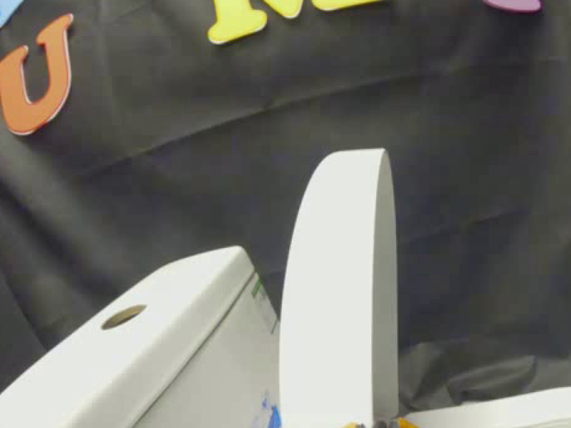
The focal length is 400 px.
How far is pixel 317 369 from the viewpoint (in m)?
0.139

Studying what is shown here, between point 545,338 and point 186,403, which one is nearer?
point 186,403

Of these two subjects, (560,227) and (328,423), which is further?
(560,227)

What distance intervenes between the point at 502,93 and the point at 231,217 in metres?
0.662

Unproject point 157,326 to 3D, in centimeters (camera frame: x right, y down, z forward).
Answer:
(-10.3, 9.4, 28.7)

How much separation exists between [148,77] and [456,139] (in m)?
0.690

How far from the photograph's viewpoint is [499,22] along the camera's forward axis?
0.679 meters

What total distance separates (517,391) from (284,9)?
1.201m

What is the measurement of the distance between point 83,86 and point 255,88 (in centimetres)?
44.4

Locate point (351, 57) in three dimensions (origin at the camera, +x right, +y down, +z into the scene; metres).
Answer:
(0.115, -0.370, 0.754)

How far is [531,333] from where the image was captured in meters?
0.832

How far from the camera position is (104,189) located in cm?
90.7

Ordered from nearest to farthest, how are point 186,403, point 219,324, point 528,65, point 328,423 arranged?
point 328,423
point 186,403
point 219,324
point 528,65

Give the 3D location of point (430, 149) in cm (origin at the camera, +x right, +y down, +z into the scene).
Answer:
(29.2, -16.1, 78.6)

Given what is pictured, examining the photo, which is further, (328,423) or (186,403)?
(186,403)

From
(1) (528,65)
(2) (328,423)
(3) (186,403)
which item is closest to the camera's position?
(2) (328,423)

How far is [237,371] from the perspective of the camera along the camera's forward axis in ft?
1.178

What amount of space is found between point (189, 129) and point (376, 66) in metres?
0.415

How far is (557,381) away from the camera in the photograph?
76.9 centimetres

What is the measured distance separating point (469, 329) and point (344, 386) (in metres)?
0.911

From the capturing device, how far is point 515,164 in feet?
2.499

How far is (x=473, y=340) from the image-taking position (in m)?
0.898

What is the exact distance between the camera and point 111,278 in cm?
96.2
